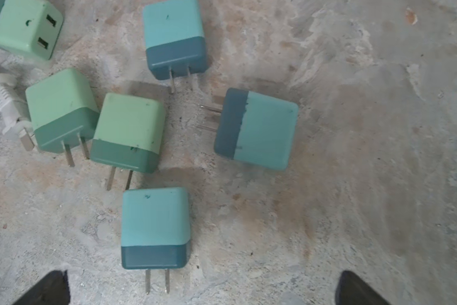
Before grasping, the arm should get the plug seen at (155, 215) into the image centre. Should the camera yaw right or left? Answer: Left
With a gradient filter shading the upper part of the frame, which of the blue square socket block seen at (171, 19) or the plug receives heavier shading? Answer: The blue square socket block
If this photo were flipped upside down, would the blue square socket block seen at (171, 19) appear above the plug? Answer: No
